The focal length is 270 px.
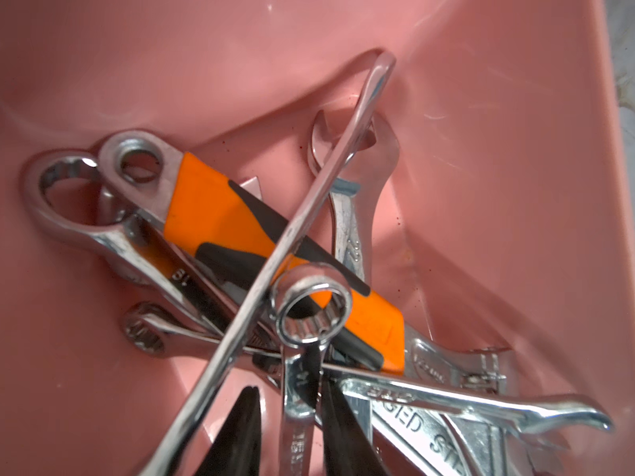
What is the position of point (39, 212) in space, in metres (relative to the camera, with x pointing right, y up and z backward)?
(-0.074, 0.006, -0.065)

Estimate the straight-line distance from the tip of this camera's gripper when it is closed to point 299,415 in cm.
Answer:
1.4

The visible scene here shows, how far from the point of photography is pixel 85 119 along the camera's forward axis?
6.8cm

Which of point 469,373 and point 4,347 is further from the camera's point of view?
point 469,373

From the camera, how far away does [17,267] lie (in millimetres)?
60

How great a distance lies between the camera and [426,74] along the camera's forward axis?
10.2cm

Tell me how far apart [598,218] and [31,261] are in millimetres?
149

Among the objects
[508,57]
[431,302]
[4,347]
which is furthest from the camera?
[431,302]

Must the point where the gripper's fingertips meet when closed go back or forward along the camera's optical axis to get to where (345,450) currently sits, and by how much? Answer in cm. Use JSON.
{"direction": "back", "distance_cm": 3.0}

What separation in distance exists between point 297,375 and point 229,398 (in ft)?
0.231

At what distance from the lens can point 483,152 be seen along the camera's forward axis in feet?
0.318

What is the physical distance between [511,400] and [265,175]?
0.400 ft

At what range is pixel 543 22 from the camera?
71 mm

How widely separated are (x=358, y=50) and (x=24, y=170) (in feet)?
0.337

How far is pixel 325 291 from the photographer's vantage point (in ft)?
0.250

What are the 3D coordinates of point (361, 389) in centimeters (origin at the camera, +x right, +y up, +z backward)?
(1.4, -4.6, -8.7)

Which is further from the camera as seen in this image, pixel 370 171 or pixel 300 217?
pixel 370 171

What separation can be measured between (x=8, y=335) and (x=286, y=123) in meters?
0.113

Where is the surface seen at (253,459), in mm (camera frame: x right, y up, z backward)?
(-19, -62, -76)

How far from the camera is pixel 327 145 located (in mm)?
127

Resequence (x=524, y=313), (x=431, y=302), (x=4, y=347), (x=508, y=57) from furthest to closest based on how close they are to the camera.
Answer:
(x=431, y=302) → (x=524, y=313) → (x=508, y=57) → (x=4, y=347)

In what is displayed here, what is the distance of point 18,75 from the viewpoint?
0.050 meters

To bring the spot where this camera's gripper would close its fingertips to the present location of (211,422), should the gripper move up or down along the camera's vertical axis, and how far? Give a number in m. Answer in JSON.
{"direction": "down", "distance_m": 0.030}

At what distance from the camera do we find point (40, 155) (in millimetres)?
65

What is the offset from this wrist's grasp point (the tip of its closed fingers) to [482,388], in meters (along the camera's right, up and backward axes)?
(0.072, -0.001, -0.015)

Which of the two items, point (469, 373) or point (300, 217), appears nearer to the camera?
point (300, 217)
